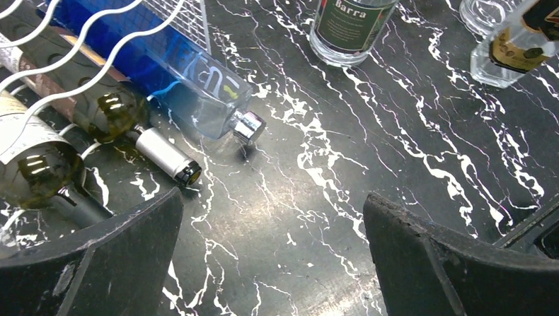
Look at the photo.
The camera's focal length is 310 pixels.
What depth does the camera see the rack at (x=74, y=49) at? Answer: 28.5 cm
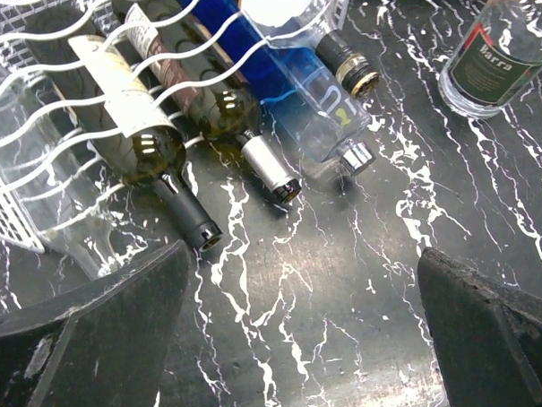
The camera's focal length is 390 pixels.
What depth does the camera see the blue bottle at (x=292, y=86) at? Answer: 39.4 cm
